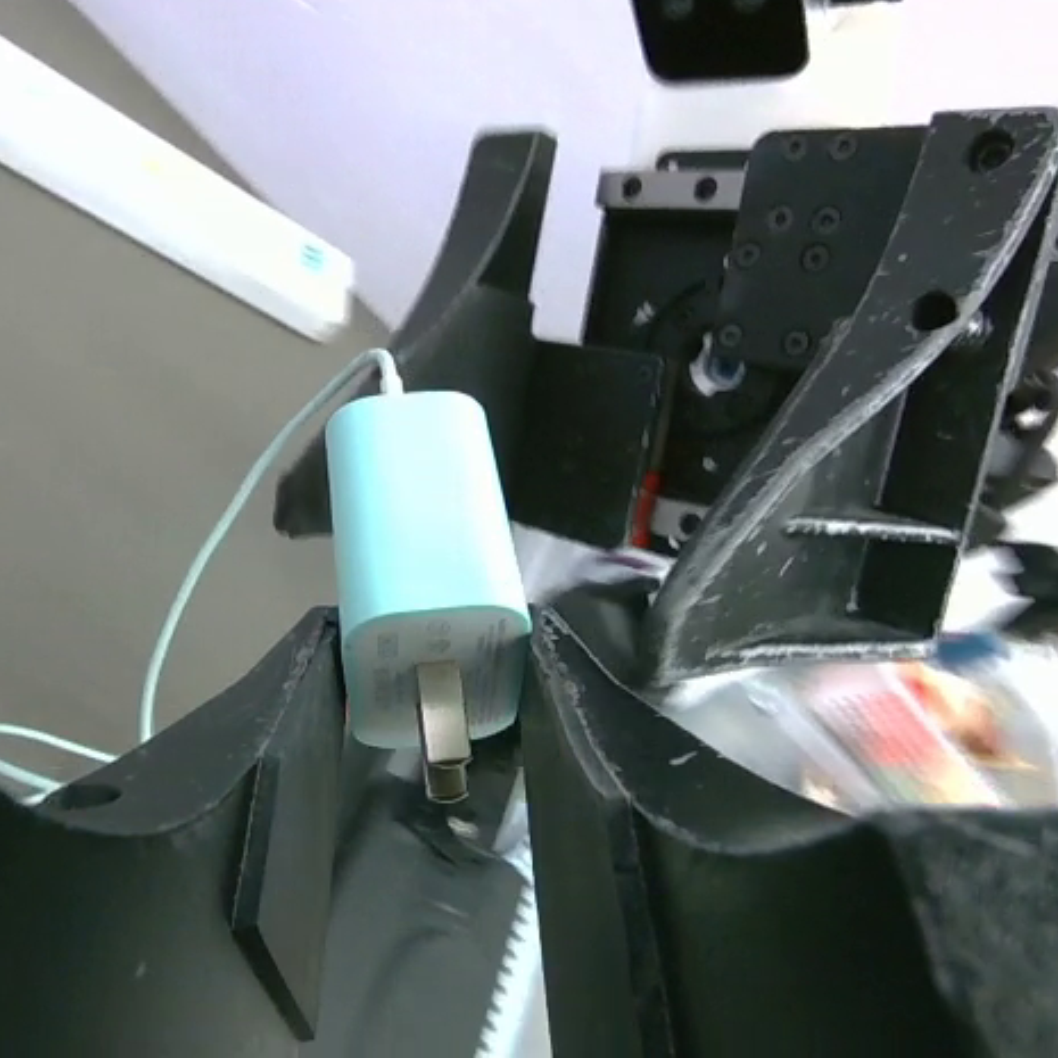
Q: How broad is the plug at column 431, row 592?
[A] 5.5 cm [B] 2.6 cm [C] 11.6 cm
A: [B] 2.6 cm
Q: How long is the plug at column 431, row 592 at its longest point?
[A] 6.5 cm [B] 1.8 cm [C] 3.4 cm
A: [A] 6.5 cm
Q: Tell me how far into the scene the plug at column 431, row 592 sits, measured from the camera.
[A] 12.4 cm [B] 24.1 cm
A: [A] 12.4 cm
